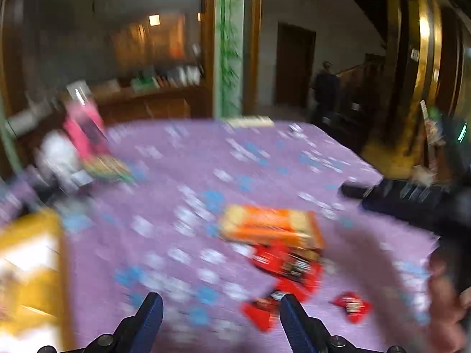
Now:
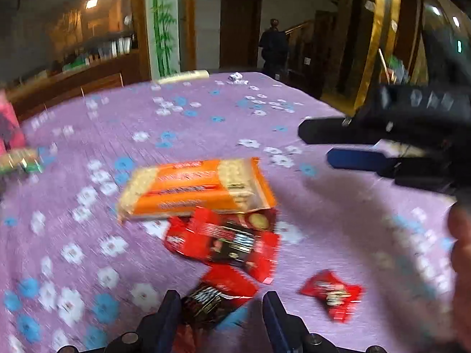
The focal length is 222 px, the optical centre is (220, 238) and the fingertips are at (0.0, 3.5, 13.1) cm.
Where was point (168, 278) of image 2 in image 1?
[252, 283]
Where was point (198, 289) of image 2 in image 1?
[271, 292]
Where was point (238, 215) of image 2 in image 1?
[300, 249]
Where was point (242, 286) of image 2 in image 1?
[297, 293]
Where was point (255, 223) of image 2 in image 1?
[309, 256]
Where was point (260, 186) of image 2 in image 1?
[315, 232]
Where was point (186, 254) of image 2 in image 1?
[266, 268]
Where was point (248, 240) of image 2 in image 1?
[303, 265]
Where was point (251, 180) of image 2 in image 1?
[309, 228]
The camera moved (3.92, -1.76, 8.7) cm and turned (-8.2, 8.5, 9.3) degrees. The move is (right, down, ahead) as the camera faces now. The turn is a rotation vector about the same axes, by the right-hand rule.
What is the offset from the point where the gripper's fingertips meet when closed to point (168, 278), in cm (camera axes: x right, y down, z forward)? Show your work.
In image 1: (252, 283)
Lens distortion: small
Corrected for the turn = (252, 283) rotated by (8.2, -8.5, -9.3) degrees = (223, 247)
Shift in x = 223 - 168 = 55 px
Pixels from centre = 223 - 220 = 3 px
Depth = (focal length · move right - pixels from centre · move ahead) / shift = (222 · 3.92 - 3 · 8.7) / 55 = (870.24 - 26.1) / 55 = 844.14 / 55 = 15.3 cm
Right of the camera ≈ -3.7 cm
Down from the camera ≈ 2.9 cm
From the fingertips = (right, down, depth) - fingertips = (-3.7, 2.9, 15.3) - (0.0, 3.5, 13.1) = (-3.7, -0.6, 2.2) cm
Would closing now pinch that exact spot? no
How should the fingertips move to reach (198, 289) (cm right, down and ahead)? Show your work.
In image 1: (271, 292)
Lens distortion: too large to triangulate
Estimated depth ≈ 13.4 cm
Right of the camera = (x - centre x) · depth / focal length = (198 - 220) · 13.4 / 222 = -1.3 cm
Down from the camera = (y - centre y) · depth / focal length = (289 - 238) · 13.4 / 222 = 3.1 cm
From the fingertips = (right, down, depth) - fingertips = (-1.3, 3.1, 13.4) - (0.0, 3.5, 13.1) = (-1.3, -0.4, 0.3) cm
Would closing now pinch that exact spot? yes
